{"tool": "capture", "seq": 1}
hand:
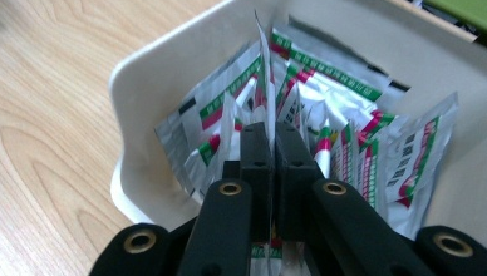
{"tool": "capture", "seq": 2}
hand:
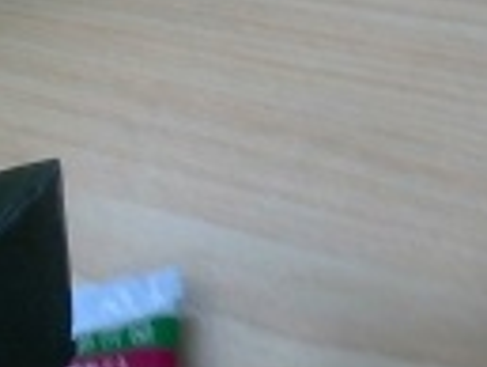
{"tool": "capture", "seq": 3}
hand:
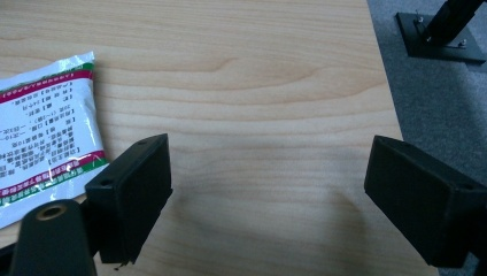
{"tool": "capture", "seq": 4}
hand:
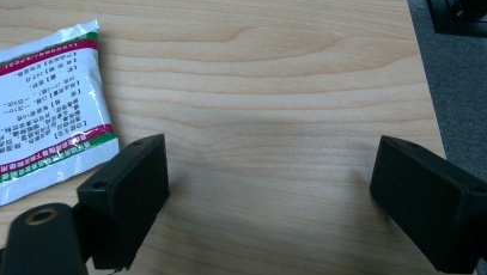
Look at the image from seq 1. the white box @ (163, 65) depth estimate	10.9 cm
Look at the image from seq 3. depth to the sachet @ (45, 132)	11.2 cm
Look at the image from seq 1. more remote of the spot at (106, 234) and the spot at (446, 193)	the spot at (106, 234)
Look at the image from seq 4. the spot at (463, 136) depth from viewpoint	80.9 cm
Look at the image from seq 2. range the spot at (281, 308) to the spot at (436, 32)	8.2 cm
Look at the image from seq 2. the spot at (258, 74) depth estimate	19.2 cm
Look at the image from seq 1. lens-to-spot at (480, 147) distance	13.0 cm
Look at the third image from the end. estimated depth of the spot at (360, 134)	17.8 cm
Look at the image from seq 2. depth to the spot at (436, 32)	19.4 cm
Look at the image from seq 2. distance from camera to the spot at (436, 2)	20.1 cm
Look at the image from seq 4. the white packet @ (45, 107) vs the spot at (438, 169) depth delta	4.4 cm
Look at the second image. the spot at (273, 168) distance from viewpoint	17.5 cm
